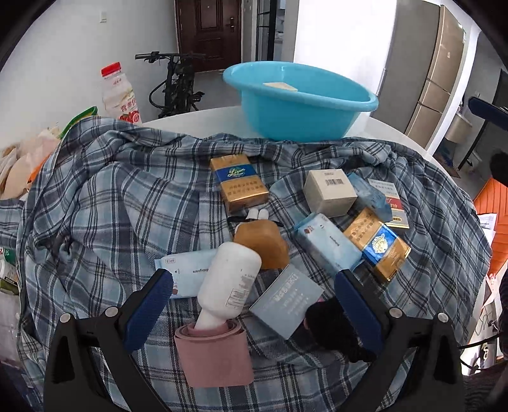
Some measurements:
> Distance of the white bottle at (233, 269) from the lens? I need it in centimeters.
The estimated depth of the white bottle at (233, 269) from the camera is 14.3 cm.
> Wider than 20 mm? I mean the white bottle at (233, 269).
Yes
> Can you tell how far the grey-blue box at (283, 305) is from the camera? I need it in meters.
The camera is separated from the grey-blue box at (283, 305) by 0.166 m.
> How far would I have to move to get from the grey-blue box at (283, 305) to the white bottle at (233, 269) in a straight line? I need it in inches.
The Euclidean distance from the grey-blue box at (283, 305) to the white bottle at (233, 269) measures 2.5 in.
